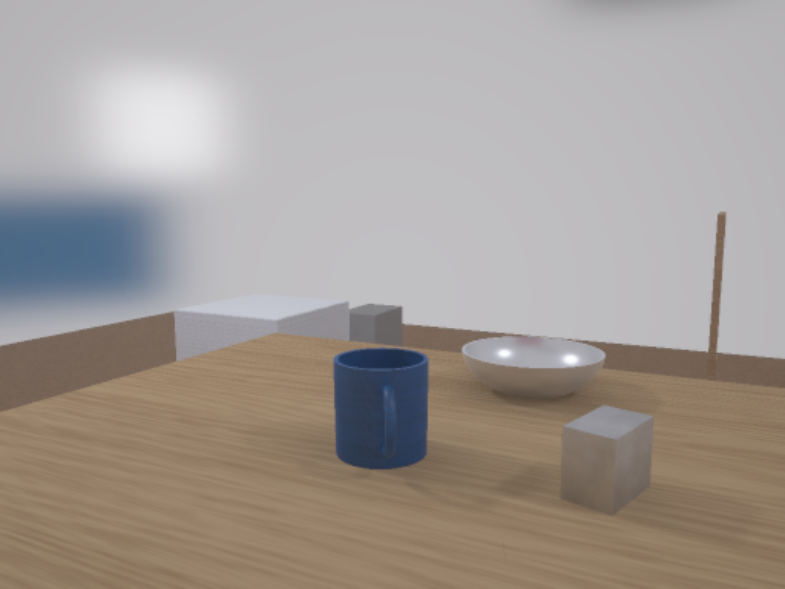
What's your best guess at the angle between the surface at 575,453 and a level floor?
About 90°
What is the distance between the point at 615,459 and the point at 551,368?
About 257 mm
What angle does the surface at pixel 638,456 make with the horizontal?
About 90°
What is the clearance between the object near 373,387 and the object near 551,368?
About 149 mm
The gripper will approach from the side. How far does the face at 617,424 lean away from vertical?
About 90°
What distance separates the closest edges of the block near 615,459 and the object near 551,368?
About 171 mm
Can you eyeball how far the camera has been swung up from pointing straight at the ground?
About 82°
